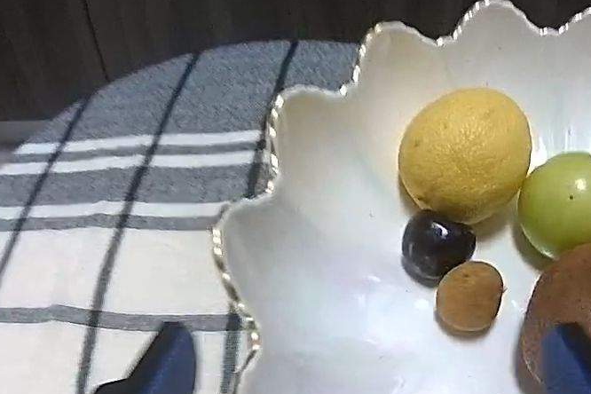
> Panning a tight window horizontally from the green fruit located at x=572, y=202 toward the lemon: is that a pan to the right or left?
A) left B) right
A) left
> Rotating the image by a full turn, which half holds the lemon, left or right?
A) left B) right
B) right
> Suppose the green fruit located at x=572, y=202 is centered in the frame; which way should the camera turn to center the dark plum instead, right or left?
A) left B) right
A) left
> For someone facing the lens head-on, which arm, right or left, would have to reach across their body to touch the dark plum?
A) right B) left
A) right
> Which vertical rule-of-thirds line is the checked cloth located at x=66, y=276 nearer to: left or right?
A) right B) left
B) left
